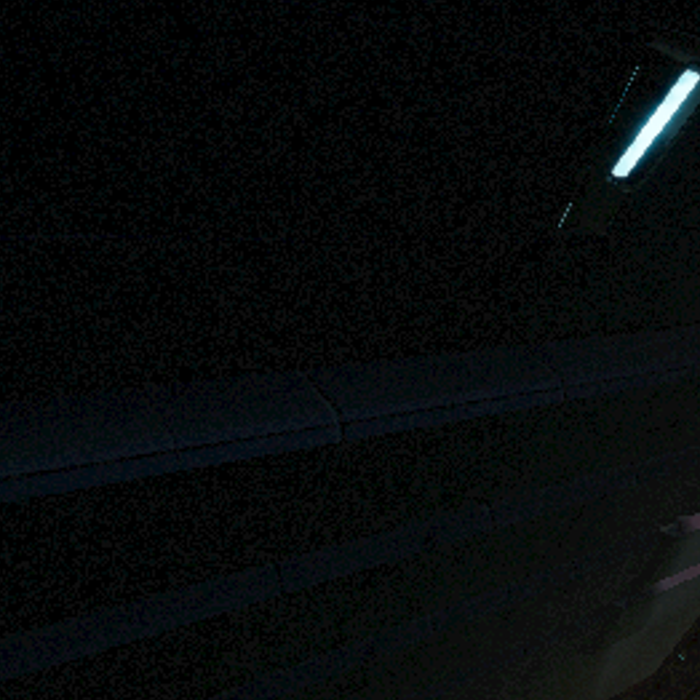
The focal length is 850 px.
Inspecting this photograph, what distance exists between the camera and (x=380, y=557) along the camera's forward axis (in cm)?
437

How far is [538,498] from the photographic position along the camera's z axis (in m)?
5.20

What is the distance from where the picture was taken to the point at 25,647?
3.24 m

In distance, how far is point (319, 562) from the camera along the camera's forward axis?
413 cm

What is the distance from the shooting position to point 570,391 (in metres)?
4.50

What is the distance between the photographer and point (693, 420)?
18.8 ft

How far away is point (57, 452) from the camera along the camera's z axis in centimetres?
280

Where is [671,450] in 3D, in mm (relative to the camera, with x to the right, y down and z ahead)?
(2233, 712, 5838)

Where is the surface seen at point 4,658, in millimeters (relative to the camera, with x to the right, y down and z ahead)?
(-1305, 1178, 3183)

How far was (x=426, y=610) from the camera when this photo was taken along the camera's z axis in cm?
505

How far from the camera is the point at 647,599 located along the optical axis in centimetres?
792

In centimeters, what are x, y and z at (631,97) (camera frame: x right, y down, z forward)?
(116, -102, 356)
